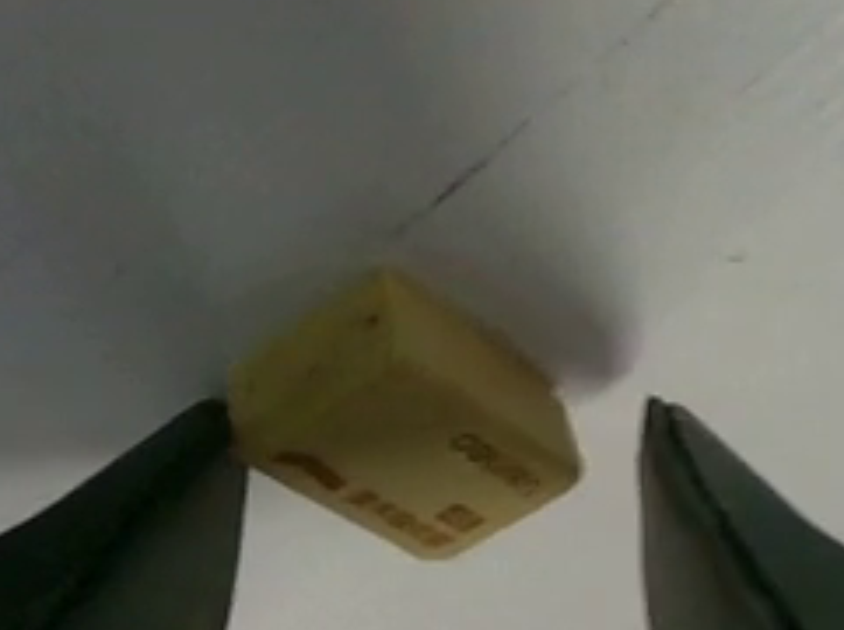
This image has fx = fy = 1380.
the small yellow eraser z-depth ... 0.13 m.
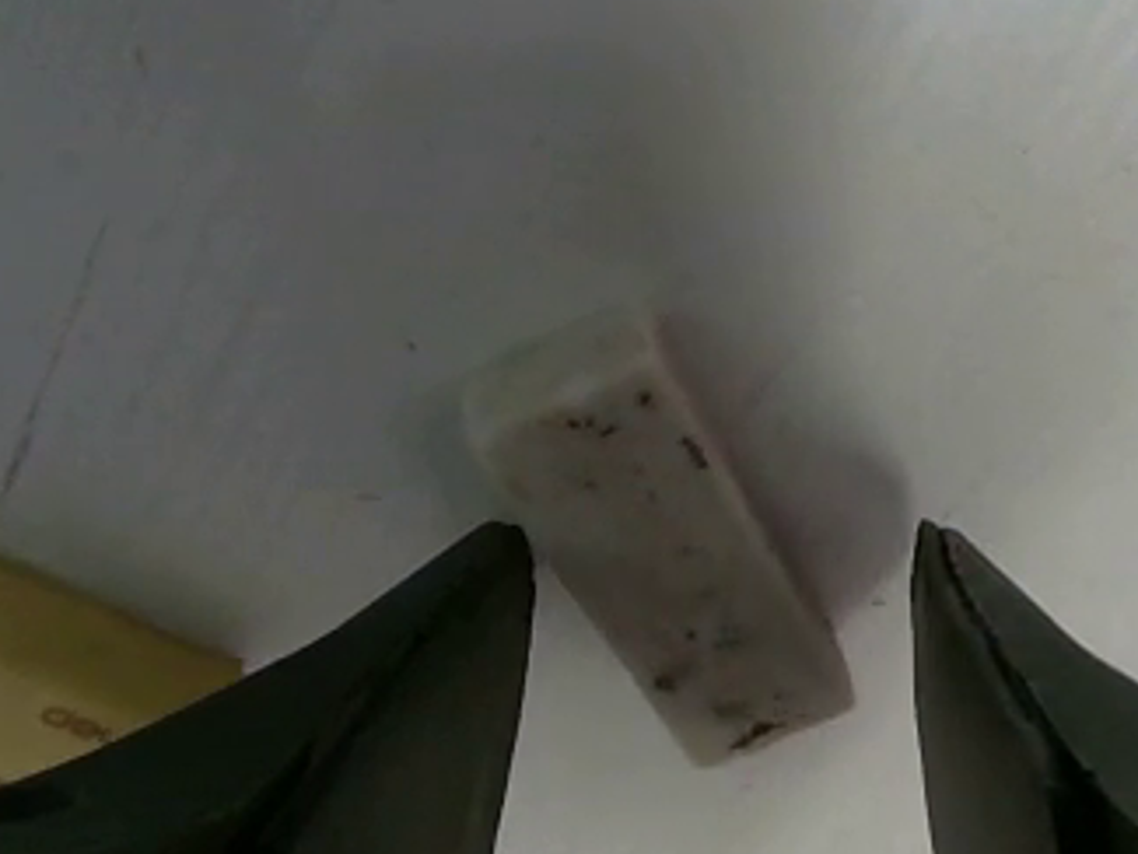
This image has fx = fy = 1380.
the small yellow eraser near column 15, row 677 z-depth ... 0.14 m.
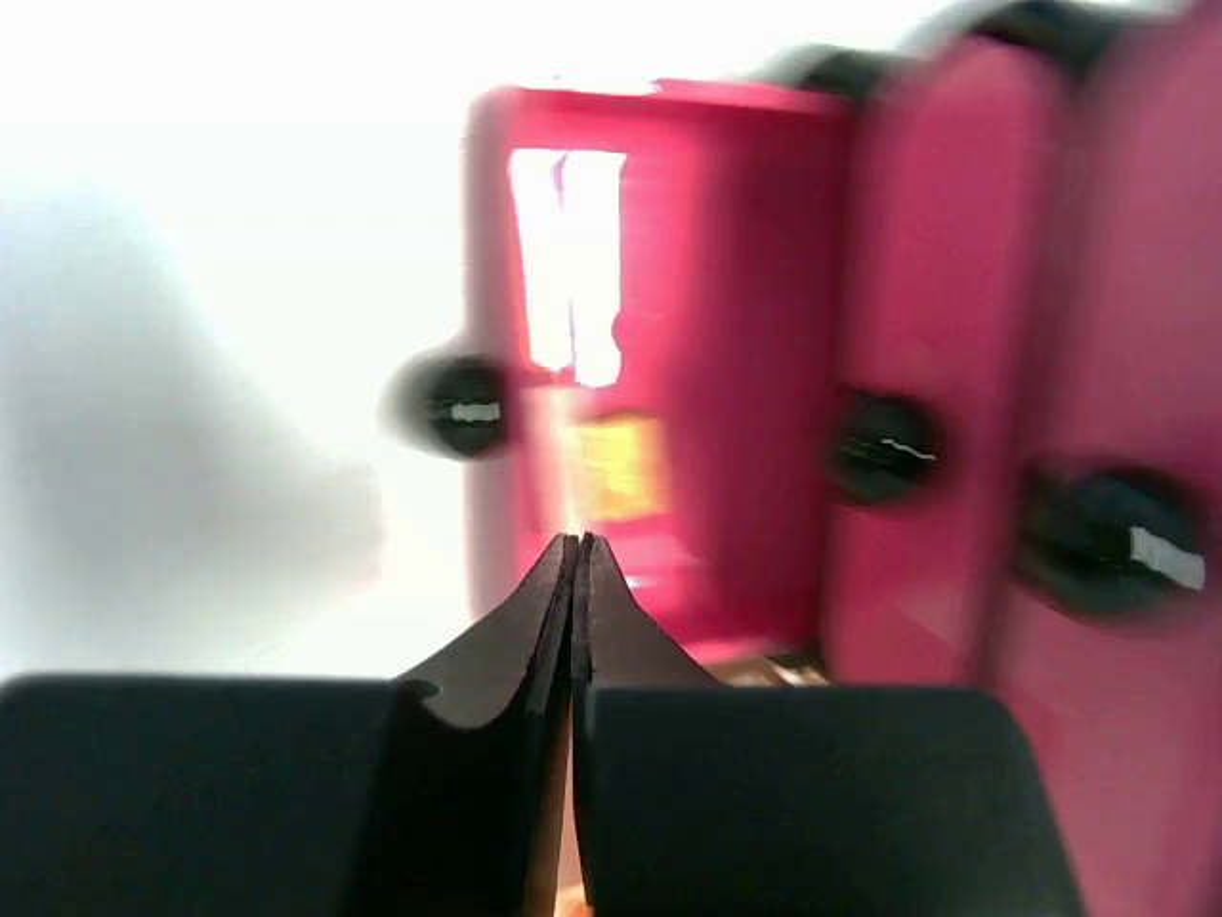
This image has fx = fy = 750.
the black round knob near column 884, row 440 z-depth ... 0.18 m.
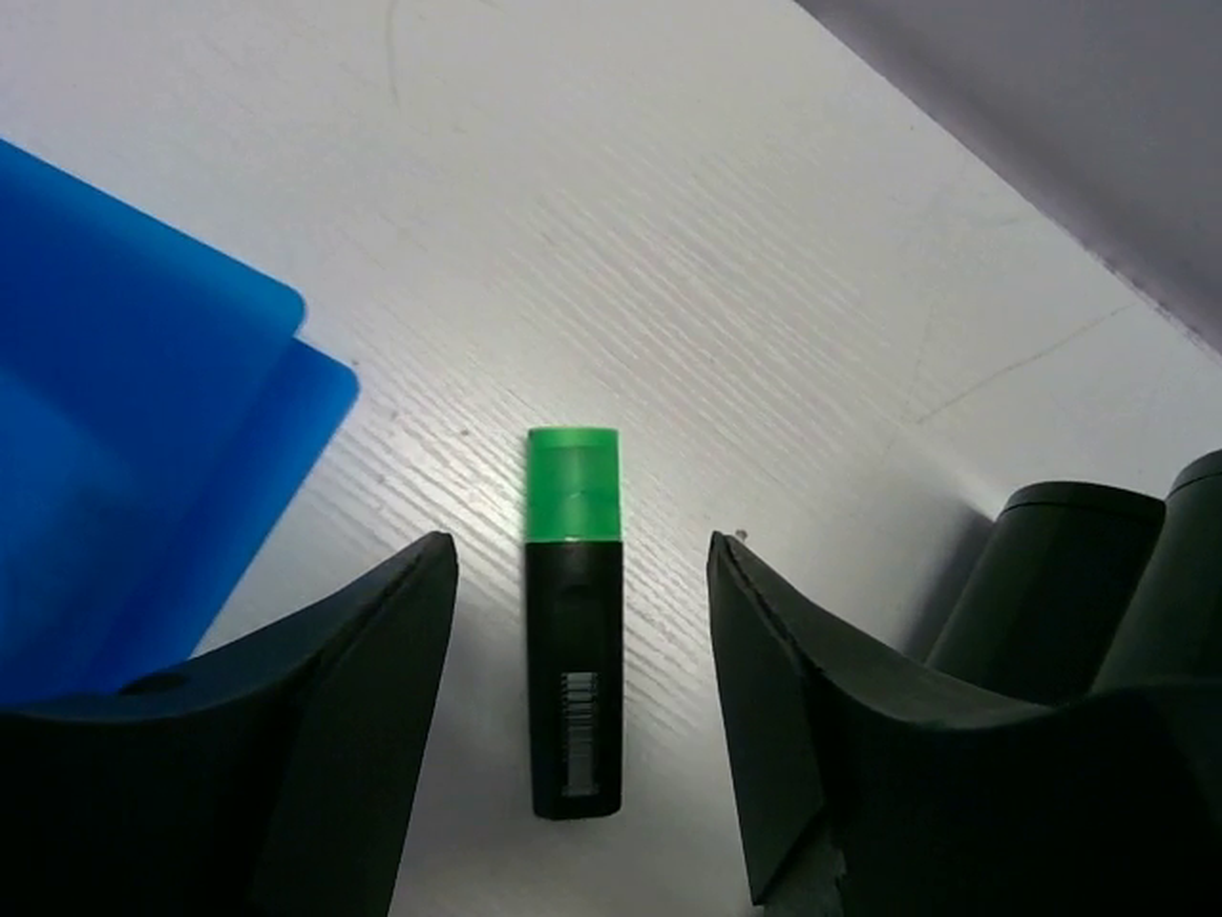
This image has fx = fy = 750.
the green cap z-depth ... 0.21 m.
